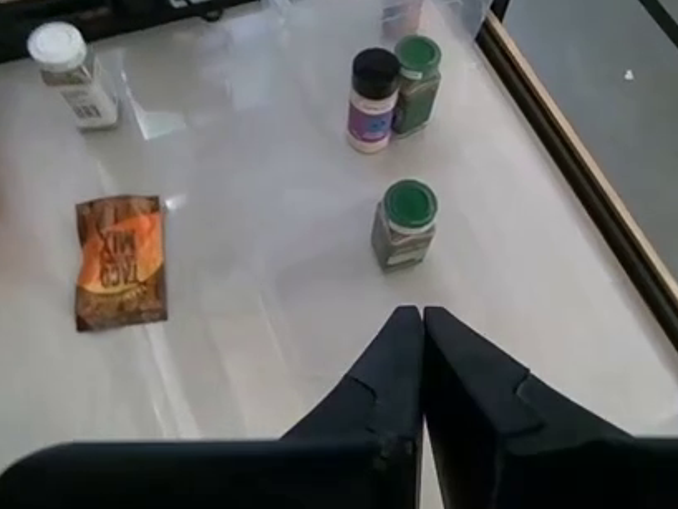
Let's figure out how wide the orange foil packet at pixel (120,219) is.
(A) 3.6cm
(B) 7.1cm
B
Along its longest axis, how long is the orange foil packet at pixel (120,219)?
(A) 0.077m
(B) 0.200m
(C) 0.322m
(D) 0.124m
D
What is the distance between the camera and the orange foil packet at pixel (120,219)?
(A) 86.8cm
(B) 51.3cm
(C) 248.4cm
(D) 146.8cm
B
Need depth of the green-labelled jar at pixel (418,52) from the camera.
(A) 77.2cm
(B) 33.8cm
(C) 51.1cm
C
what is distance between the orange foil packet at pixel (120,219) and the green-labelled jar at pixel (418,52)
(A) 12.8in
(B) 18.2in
A
